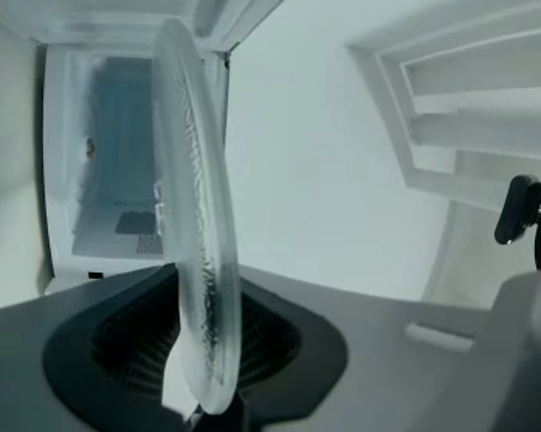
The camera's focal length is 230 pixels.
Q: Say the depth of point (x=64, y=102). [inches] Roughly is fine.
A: Point (x=64, y=102) sits about 7 in away.
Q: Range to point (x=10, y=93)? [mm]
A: That's 116 mm.
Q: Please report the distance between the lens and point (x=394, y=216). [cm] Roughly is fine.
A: I'd say 113 cm.
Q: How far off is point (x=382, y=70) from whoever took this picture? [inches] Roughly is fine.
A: Its depth is about 34 in.
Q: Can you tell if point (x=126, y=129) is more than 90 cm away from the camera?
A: No.
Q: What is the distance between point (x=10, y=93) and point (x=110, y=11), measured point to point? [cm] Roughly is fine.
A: It comes to 14 cm.
